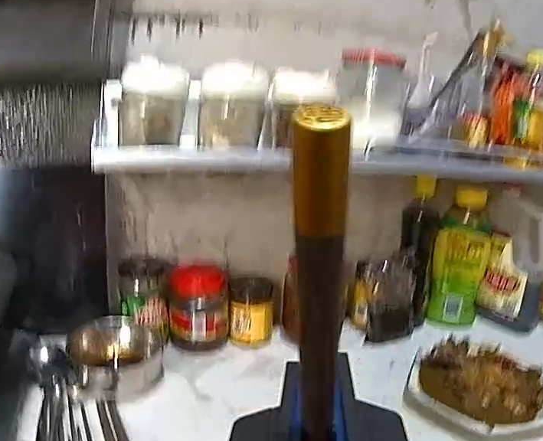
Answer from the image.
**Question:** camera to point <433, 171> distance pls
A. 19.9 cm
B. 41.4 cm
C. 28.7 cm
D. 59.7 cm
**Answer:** D.

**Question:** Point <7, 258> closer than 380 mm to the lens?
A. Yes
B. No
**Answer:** B.

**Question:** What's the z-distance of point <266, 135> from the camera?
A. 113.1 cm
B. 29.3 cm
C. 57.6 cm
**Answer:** C.

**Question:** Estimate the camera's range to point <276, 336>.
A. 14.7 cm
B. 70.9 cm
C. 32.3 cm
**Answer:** B.

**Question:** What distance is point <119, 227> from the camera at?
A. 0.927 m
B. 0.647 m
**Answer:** B.

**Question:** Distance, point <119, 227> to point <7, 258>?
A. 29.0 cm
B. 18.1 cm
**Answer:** B.

